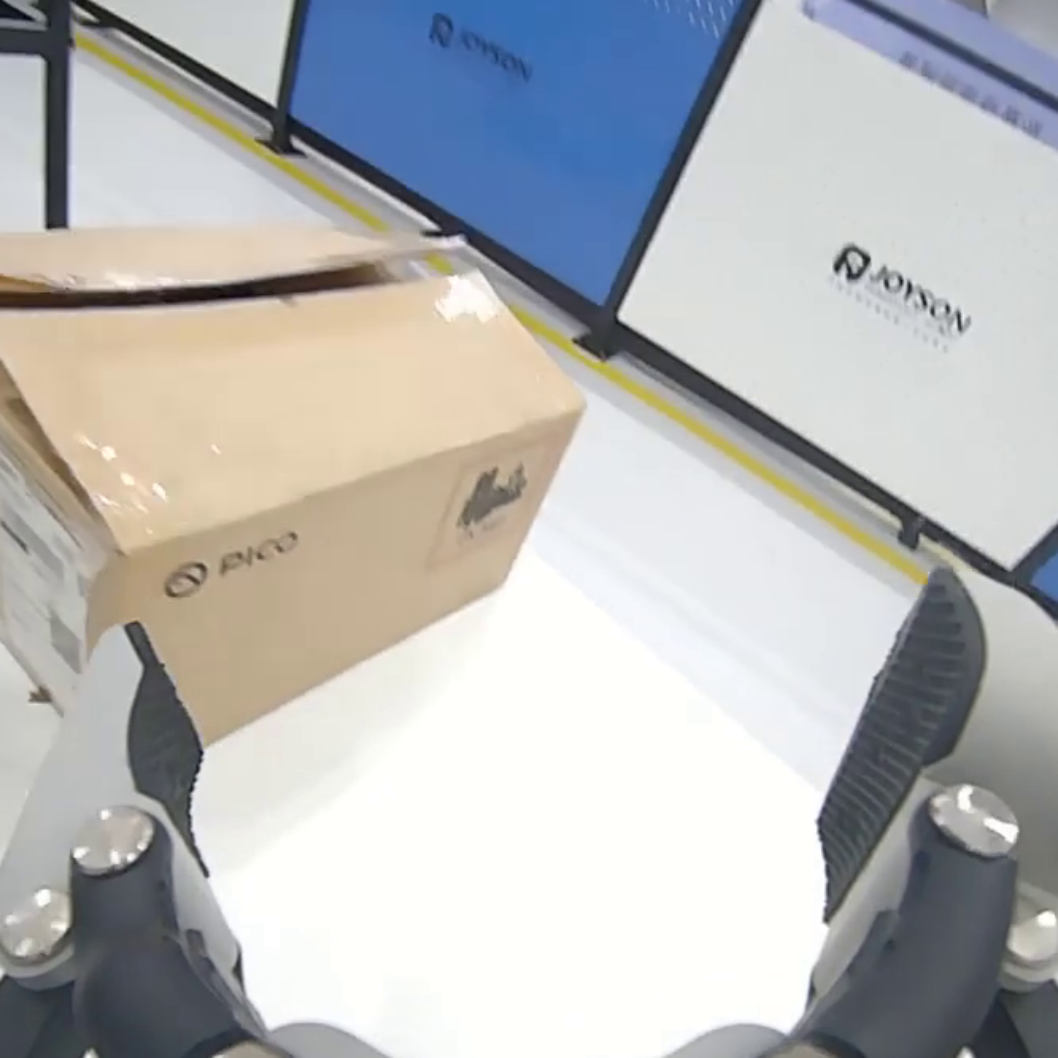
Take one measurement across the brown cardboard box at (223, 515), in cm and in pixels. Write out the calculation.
Physical span ≈ 27.4 cm
Opposite edges: (216, 228), (229, 730)
Span in pixels = sqrt((229 - 216)^2 + (730 - 228)^2) = 502 px
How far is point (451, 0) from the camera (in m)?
2.35
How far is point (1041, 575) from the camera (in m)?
2.27
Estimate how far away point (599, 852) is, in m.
0.44
